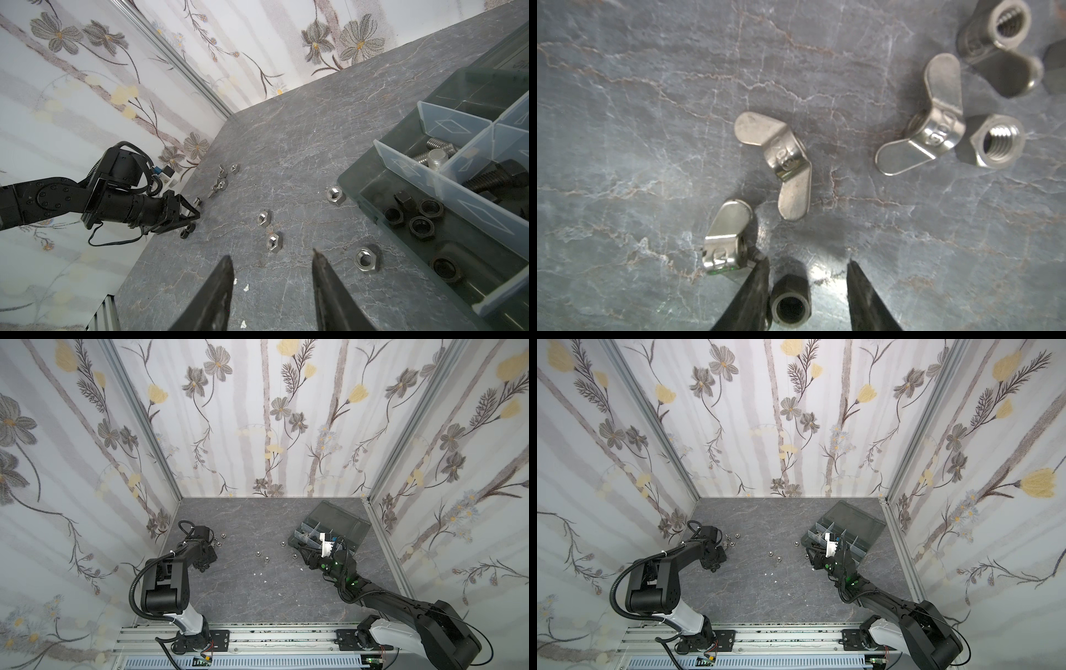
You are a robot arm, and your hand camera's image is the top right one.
1. With depth held fixed, what translation aligns the gripper with the black nut at pixel x=790, y=306? Tell me briefly.
Approximately 0.8 centimetres to the left and 2.3 centimetres down.
2. How far away from the viewer does the black nut at pixel x=790, y=306 sit? Tell me briefly.
It's 10.1 centimetres away.
